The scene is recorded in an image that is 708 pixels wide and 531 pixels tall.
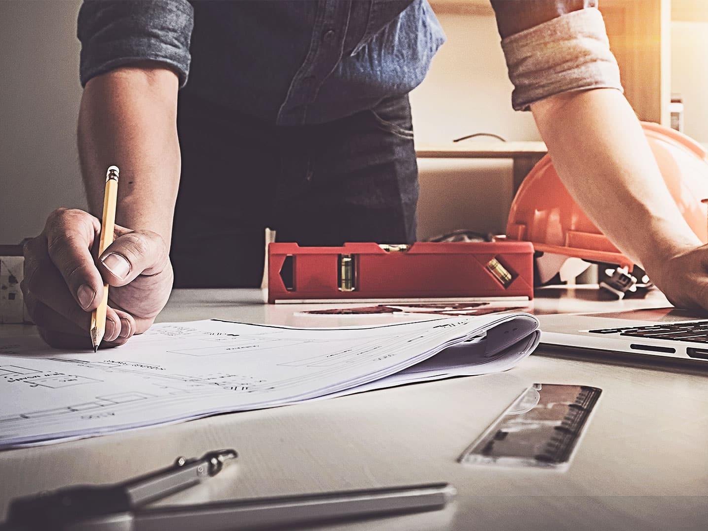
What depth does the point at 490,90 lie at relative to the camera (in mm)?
2043

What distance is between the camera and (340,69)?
3.36 feet

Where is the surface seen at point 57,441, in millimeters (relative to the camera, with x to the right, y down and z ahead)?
(-104, 61, 247)

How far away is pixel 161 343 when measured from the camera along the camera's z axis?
48 cm

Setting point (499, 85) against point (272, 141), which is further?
point (499, 85)

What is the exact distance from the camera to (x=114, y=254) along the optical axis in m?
0.47

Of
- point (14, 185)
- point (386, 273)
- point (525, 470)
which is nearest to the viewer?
point (525, 470)

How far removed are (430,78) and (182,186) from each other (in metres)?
1.06

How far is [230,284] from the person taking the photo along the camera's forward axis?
3.92 feet

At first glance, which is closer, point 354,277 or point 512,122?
point 354,277

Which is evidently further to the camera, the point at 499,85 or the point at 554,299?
the point at 499,85

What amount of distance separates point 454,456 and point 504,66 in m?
1.94

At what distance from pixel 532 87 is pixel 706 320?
48 centimetres

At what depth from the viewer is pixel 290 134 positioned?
3.70 ft

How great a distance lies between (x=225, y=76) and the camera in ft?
3.41

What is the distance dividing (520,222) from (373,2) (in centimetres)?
44

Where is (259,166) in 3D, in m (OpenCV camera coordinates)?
(-0.15, -0.16, 1.14)

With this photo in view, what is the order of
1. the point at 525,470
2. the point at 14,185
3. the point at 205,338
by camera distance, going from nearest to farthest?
1. the point at 525,470
2. the point at 205,338
3. the point at 14,185

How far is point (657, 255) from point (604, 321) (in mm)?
221

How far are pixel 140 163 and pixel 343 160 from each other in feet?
1.68

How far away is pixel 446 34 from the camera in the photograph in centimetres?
203

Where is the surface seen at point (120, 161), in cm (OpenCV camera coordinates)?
(-23, -10, 68)

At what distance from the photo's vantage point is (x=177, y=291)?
1.06 meters
